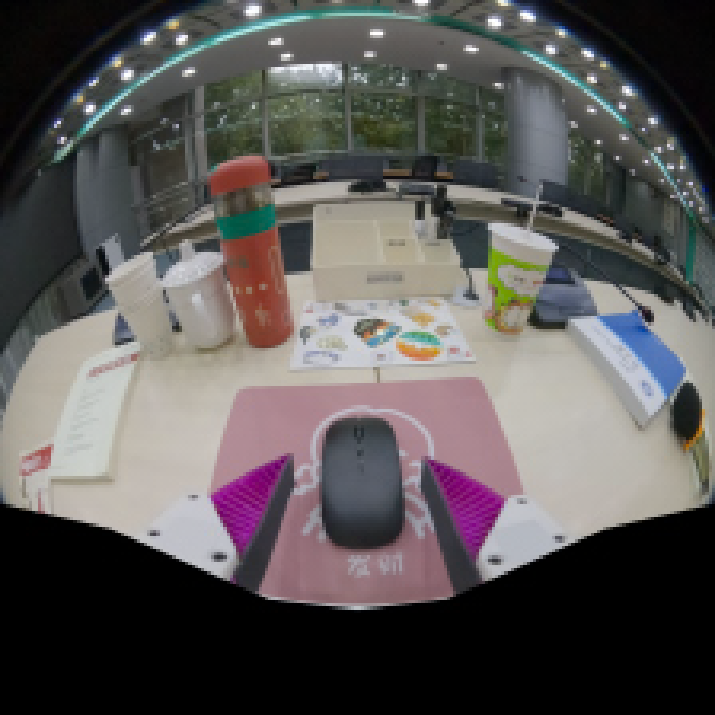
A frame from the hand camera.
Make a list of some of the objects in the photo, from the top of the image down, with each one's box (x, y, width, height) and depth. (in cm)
- red thermos bottle: [211, 156, 83, 192], 21.5 cm
- beige storage box: [310, 201, 153, 99], 40.9 cm
- green and white drink cup: [485, 223, 74, 112], 25.9 cm
- white lidded mug: [163, 239, 73, 109], 26.5 cm
- white paper cup: [105, 252, 55, 54], 24.3 cm
- white paper cup: [121, 290, 51, 71], 29.4 cm
- sticker sheet: [290, 297, 186, 73], 35.1 cm
- pink mouse pad: [211, 377, 312, 229], 24.0 cm
- black computer mouse: [322, 418, 83, 131], 18.5 cm

